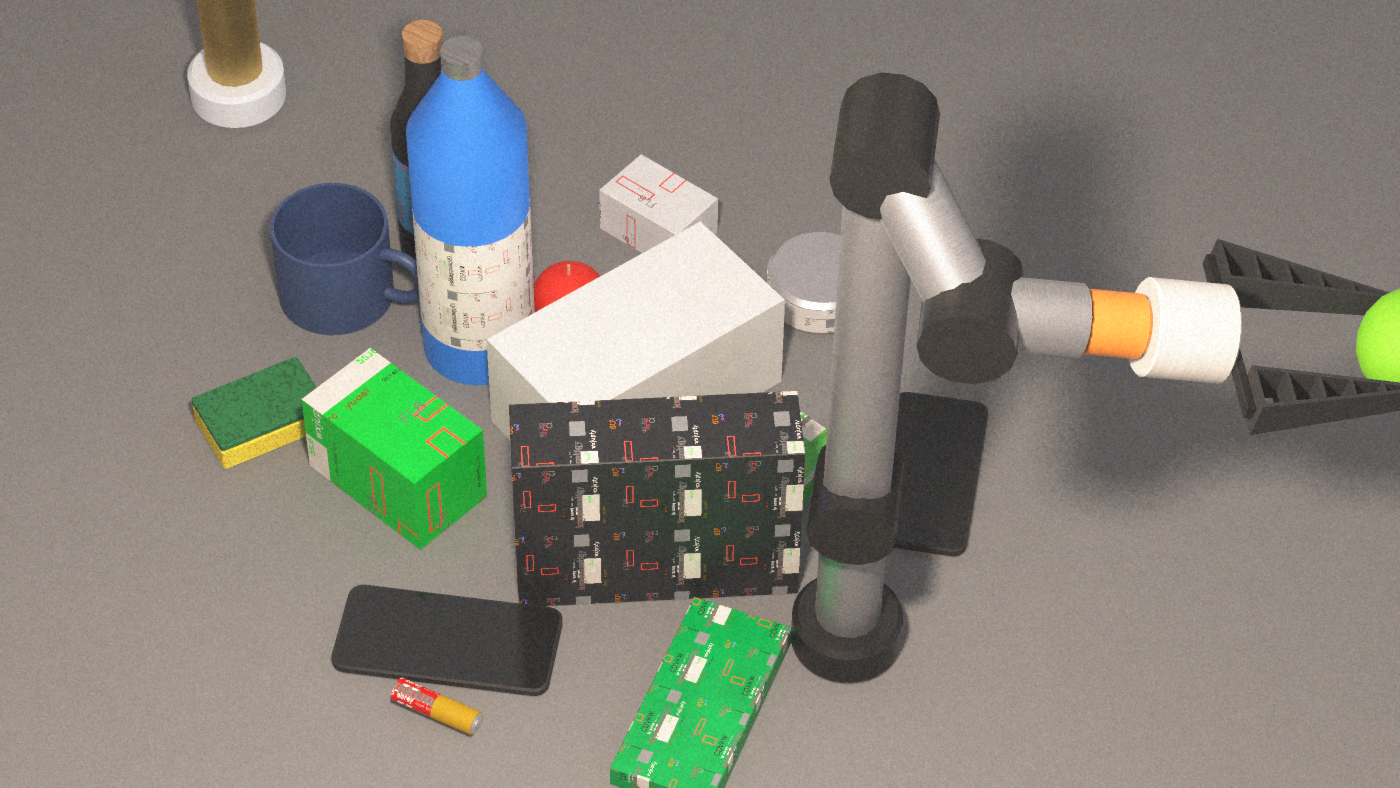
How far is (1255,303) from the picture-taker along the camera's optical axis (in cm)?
204.2

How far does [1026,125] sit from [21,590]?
91.6 centimetres

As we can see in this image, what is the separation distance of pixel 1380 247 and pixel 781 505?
2.027ft

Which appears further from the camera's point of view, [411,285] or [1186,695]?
[411,285]

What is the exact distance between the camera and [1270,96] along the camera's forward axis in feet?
8.909

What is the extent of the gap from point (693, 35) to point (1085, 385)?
0.501 metres

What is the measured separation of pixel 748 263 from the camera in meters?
2.582

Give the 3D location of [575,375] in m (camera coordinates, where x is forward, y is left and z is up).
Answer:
(2.374, 0.092, 0.014)

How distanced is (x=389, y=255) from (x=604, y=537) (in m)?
0.334

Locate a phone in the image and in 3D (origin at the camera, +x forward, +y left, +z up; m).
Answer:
(448, 640), at (2.321, 0.181, -0.178)

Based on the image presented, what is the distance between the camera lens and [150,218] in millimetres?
2609

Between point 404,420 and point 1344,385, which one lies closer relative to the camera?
point 1344,385

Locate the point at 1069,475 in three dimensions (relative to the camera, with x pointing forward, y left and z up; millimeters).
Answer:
(2439, -280, -62)

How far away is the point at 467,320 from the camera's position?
2.438m

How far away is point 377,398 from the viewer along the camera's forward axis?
2.380 meters

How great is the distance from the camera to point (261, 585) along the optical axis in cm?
236.3

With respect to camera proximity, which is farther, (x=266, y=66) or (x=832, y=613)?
(x=266, y=66)

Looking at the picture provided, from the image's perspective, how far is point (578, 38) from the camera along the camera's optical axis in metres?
2.755
